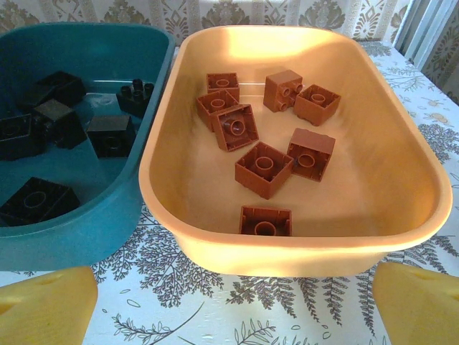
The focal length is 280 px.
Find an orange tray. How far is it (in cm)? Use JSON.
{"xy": [287, 248], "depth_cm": 11.6}
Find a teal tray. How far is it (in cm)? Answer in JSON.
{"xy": [87, 230], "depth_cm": 14.1}
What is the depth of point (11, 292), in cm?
7.2
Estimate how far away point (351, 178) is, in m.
0.22
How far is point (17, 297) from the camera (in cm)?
7.0
